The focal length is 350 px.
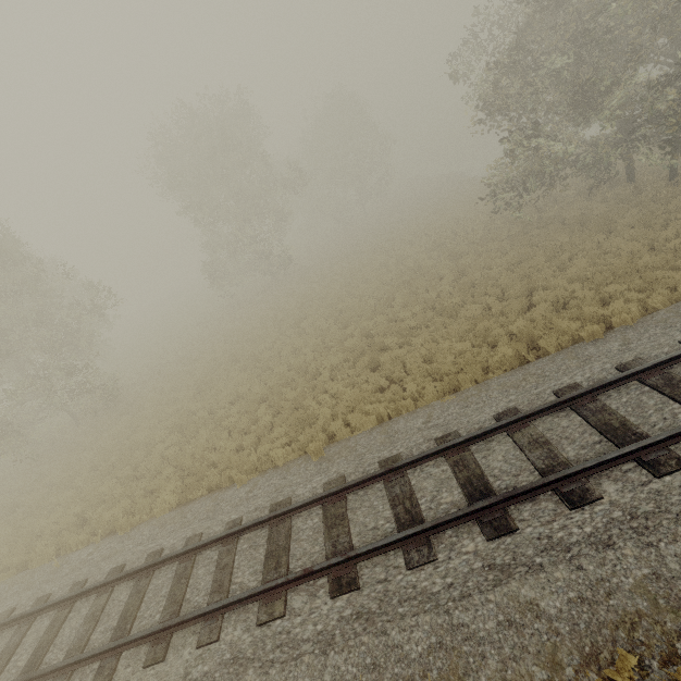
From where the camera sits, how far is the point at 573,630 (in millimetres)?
4481

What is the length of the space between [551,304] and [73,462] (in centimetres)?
2106

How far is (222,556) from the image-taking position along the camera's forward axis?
7503mm

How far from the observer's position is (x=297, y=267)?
3390cm

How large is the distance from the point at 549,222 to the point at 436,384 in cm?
1281

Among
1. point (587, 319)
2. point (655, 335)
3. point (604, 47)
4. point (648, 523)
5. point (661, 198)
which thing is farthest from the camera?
point (661, 198)

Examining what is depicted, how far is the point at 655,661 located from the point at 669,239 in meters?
13.1

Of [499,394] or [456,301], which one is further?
[456,301]

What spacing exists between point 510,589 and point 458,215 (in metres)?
24.5

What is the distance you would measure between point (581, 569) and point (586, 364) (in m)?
4.81

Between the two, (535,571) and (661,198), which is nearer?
(535,571)

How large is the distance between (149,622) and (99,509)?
21.6ft

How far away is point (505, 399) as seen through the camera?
8.25m

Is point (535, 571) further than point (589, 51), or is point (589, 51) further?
point (589, 51)

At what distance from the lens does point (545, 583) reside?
5.00m

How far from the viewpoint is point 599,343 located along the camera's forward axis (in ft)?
28.4

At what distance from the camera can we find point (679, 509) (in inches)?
199

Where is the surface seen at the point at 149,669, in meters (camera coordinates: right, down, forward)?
(-3.35, 5.77, 6.12)

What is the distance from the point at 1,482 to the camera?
17.4m

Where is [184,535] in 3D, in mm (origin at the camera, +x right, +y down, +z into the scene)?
(-3861, 4822, 8605)

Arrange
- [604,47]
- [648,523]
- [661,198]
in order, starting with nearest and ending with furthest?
[648,523], [604,47], [661,198]

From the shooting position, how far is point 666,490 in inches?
207
